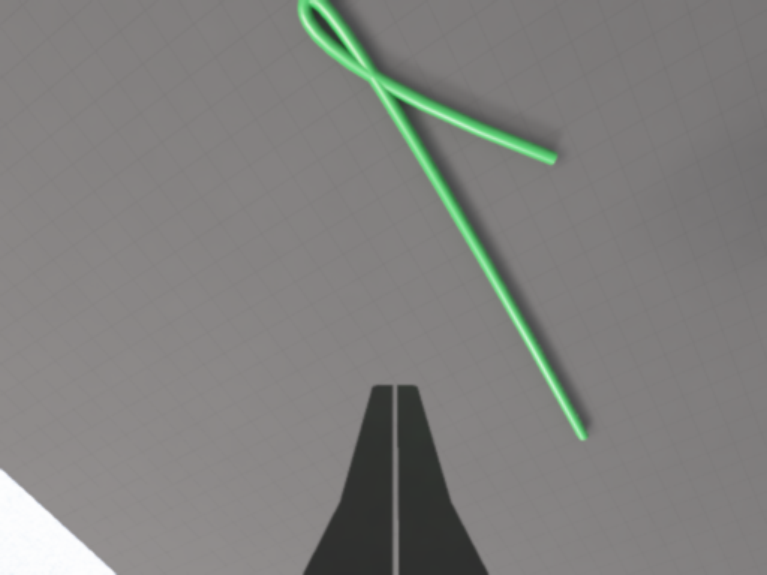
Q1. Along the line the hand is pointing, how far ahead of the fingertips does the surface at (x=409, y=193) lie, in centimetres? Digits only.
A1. 11.0

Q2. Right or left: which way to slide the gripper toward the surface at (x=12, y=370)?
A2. left

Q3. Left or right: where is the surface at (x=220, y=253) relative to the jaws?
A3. left

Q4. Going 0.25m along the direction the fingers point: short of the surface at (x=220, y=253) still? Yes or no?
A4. no

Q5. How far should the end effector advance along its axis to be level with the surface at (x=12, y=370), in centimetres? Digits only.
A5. 11.4

